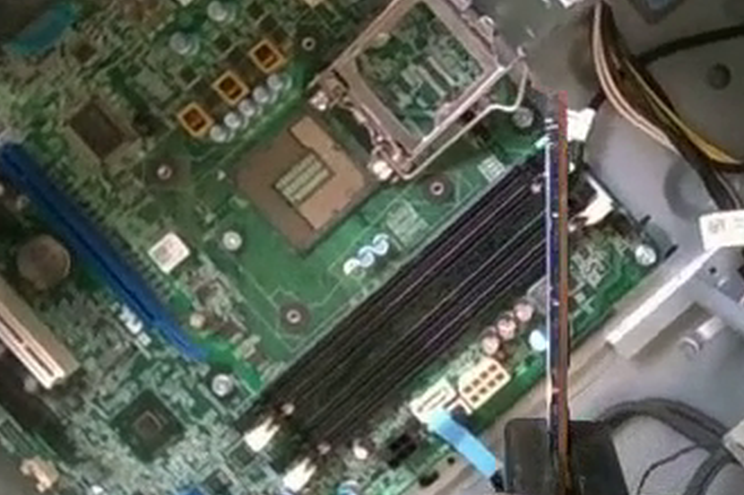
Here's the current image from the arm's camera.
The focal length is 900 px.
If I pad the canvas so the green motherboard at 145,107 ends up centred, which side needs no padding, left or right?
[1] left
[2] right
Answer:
2
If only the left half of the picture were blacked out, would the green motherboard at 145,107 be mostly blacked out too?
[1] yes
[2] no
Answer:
1
